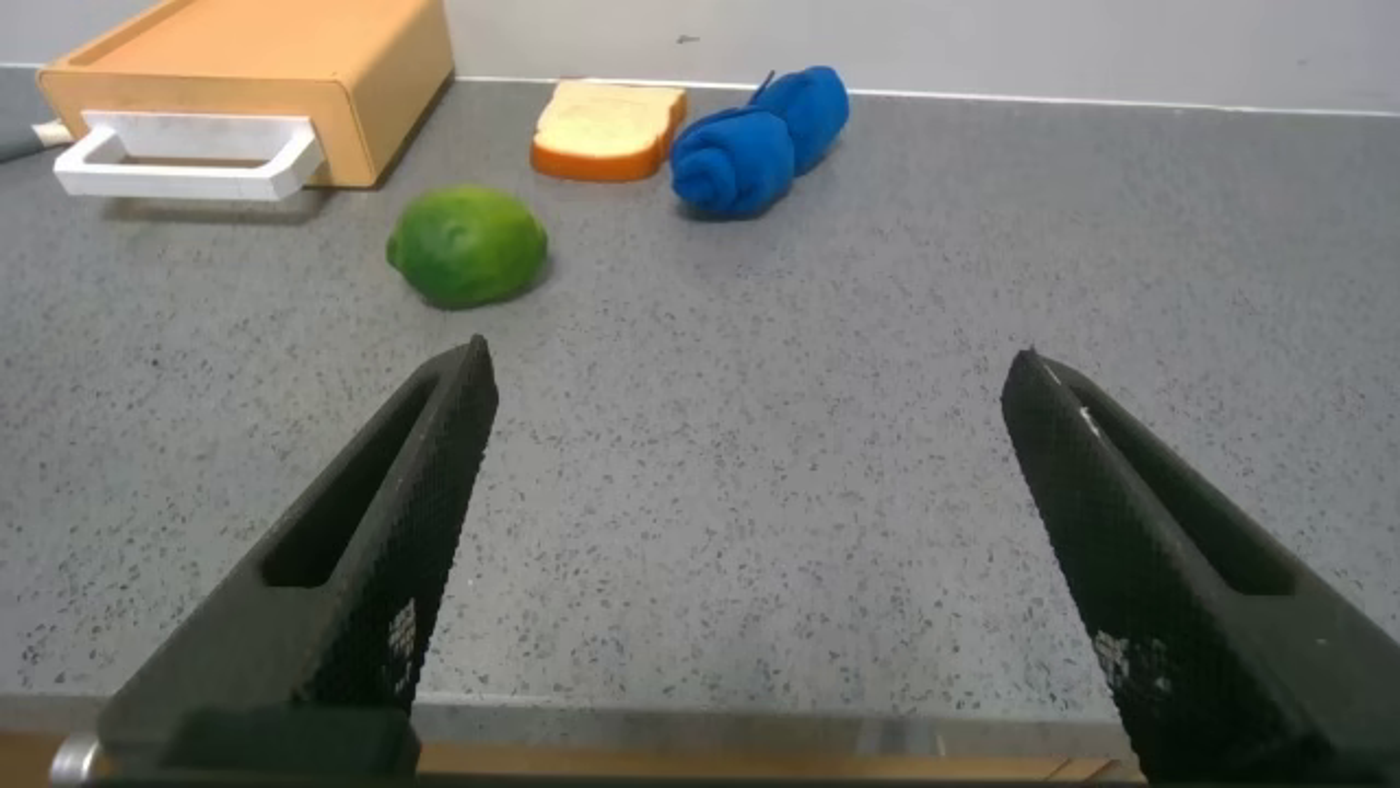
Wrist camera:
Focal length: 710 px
Q1. Where along the depth axis is the handle at column 162, row 134, counting from the camera?
A1. Around 462 millimetres.

Q2. Tell me the actual length of the handle at column 162, row 134.
A2. Around 153 millimetres.

